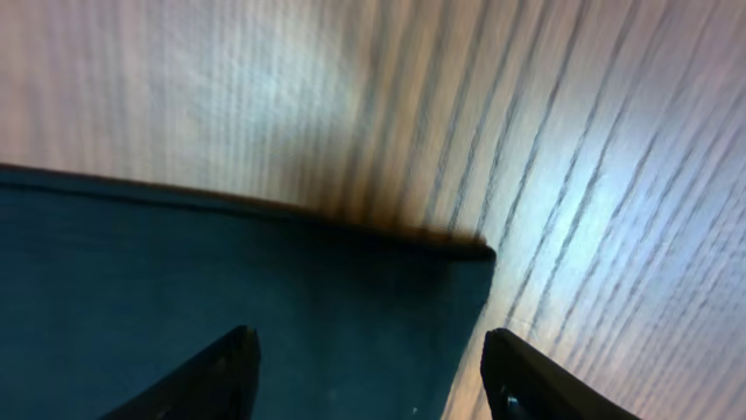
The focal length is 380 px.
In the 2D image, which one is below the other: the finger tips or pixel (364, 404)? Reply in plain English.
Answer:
Pixel (364, 404) appears below the finger tips in the 2D image.
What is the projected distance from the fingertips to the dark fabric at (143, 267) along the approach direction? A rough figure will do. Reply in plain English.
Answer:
Still 4 cm.
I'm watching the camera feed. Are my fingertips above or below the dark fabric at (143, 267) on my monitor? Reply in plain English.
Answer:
In the picture, the fingertips are below the dark fabric at (143, 267).
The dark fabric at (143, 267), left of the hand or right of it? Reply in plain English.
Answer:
That's left.
